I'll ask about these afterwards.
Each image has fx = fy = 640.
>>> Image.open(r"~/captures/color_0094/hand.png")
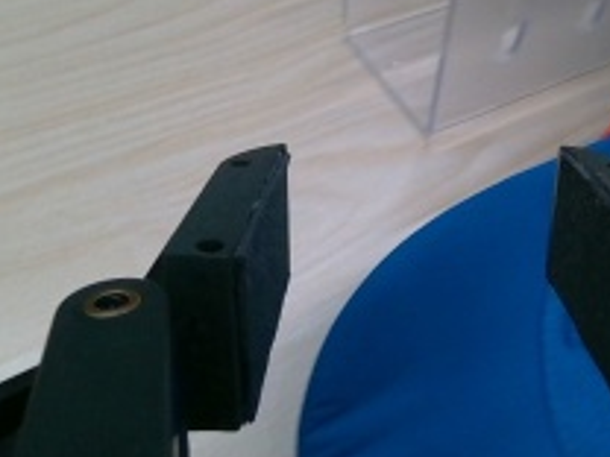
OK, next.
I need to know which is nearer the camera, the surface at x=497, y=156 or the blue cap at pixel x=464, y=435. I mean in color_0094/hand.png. The blue cap at pixel x=464, y=435.
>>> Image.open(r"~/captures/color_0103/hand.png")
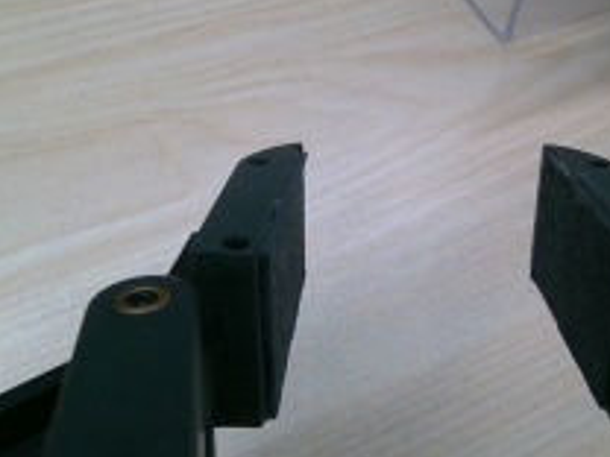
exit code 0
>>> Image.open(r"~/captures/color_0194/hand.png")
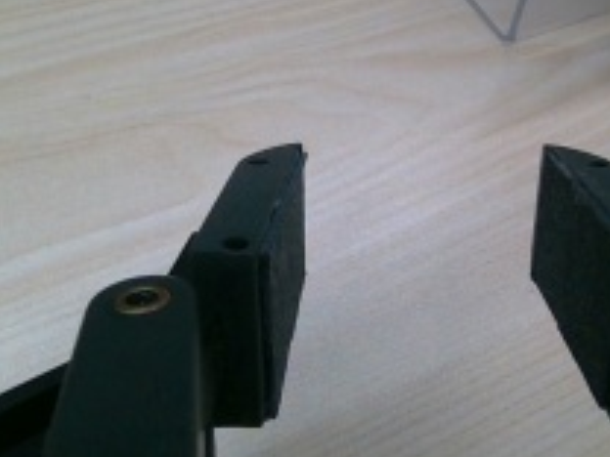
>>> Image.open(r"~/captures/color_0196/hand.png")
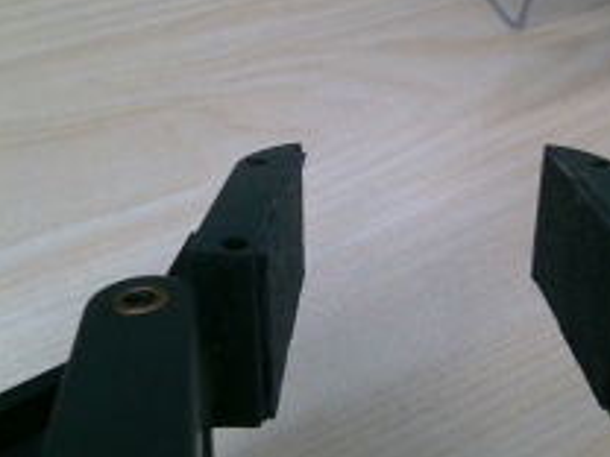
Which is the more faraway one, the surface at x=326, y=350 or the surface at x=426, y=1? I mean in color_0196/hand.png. The surface at x=426, y=1.
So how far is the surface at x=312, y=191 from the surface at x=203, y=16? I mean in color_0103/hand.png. 3 inches.
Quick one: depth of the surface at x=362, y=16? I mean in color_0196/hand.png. 8 inches.
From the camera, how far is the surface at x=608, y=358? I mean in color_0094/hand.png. 3 inches.
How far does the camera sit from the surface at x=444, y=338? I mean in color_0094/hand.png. 6 inches.
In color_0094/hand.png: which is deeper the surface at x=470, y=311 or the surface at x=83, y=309 The surface at x=470, y=311.
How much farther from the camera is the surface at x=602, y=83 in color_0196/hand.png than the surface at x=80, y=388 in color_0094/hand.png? 5 inches.
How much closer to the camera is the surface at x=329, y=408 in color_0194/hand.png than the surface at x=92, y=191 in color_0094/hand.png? 3 inches.
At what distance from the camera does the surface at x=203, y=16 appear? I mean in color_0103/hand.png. 8 inches.
